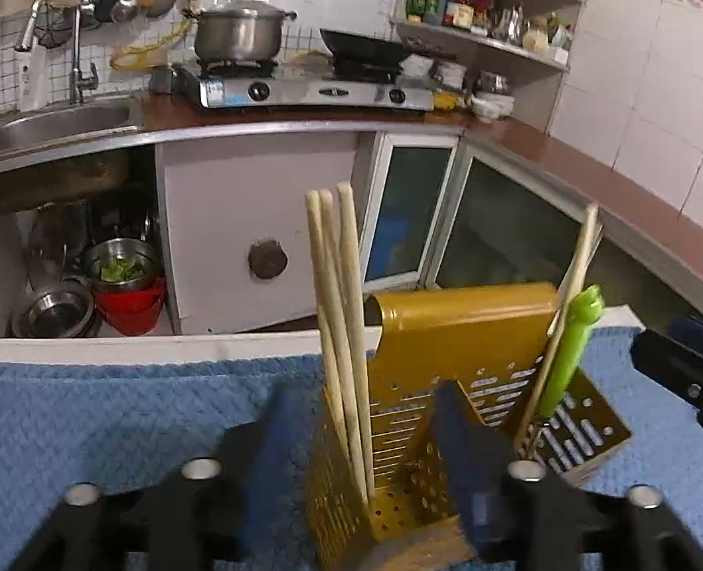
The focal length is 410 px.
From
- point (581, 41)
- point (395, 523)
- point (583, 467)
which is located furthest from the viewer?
point (581, 41)

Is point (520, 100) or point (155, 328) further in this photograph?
point (520, 100)

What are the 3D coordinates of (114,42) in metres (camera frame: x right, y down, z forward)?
(-0.753, -0.768, 0.969)

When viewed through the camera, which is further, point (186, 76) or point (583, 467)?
point (186, 76)

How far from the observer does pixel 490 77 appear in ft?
4.94

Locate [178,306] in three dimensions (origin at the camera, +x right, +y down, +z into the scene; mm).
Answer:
(-507, 59, 1125)

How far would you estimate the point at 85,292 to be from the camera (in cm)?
104.1

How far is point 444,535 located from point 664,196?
1537 mm

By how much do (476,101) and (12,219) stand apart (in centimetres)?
175.5

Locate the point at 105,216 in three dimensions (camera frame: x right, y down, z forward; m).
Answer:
(-0.848, -0.239, 1.218)

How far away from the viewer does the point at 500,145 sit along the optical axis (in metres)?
1.10

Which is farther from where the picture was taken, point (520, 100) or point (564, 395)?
point (520, 100)

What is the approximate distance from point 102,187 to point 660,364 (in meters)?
1.06

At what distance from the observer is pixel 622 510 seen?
6.1 cm

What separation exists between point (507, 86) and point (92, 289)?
1.74 metres

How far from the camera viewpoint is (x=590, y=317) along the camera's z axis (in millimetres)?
195

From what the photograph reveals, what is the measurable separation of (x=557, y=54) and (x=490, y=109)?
1.279ft

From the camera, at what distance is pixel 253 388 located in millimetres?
315

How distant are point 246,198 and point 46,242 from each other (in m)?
0.79

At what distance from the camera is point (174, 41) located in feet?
3.56

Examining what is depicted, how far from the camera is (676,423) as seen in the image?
0.34m

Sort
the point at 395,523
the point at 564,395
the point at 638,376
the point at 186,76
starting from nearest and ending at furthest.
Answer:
the point at 564,395, the point at 395,523, the point at 638,376, the point at 186,76

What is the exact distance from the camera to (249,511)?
7.3 centimetres
